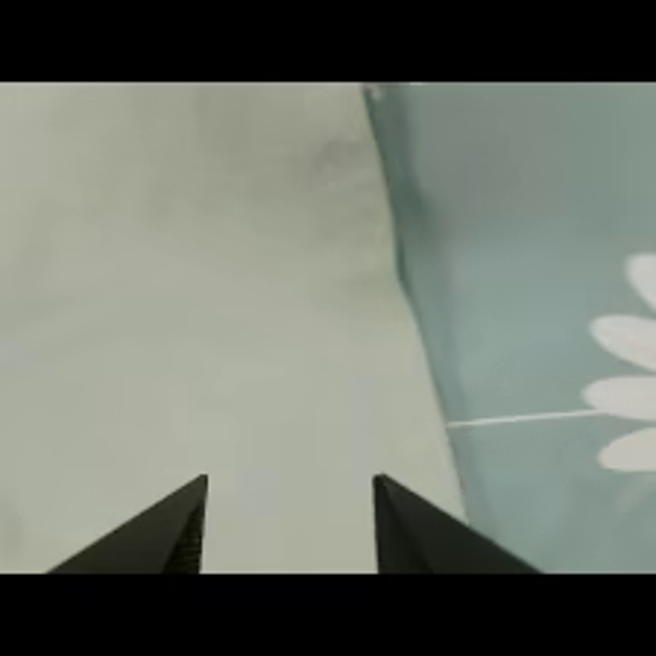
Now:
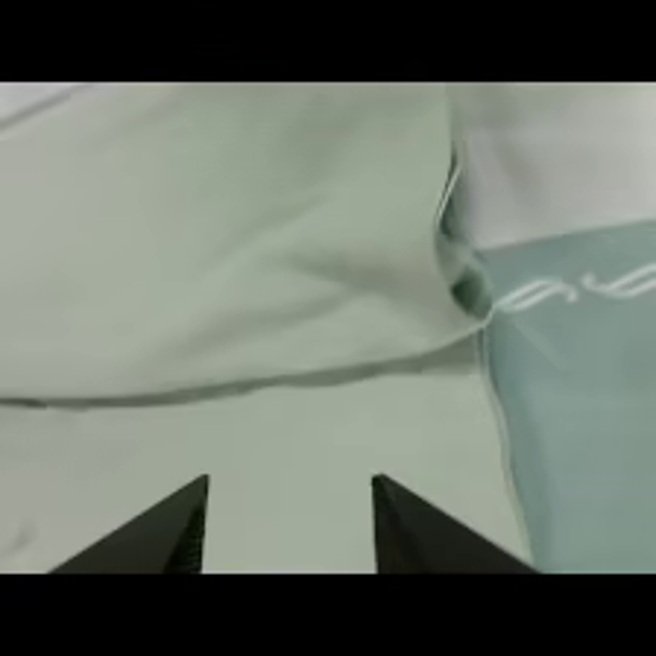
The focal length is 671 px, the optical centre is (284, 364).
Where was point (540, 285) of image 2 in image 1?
moved
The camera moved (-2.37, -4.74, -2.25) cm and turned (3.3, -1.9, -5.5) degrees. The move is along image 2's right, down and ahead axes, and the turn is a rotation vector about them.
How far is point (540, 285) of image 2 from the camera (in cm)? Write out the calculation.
In image 1: it moved, so can't triangulate
Depth ≈ 22.6 cm
